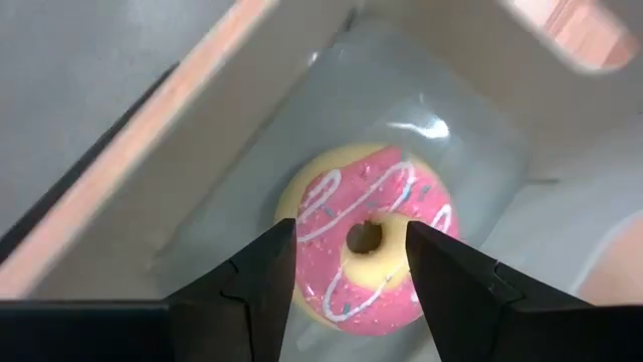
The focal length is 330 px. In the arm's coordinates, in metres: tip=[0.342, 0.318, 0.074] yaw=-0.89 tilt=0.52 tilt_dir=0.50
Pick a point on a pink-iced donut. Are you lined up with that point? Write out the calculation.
Pink-iced donut: pixel (364, 239)
Going straight down, the gripper lands at: (344, 240)
Gap right in the image ≈ 0.009 m
Gap up in the image ≈ 0.000 m
Image right, in the arm's axes = (cos(yaw), sin(yaw)) = (cos(-0.89), sin(-0.89)) = (0.629, -0.777)
Image up, in the arm's axes = (-sin(yaw), cos(yaw)) = (0.777, 0.629)
Move = gap right × image right + gap up × image up = 0.009 × (0.629, -0.777) + 0.000 × (0.777, 0.629) = (0.006, -0.007) m
Goal = tip + move = (0.342, 0.318) + (0.006, -0.007) = (0.348, 0.311) m
Length of the move = √(0.006² + (-0.007)²) = 0.009 m
Lined up (within 0.02 m)? 0.009 < 0.02, so yes
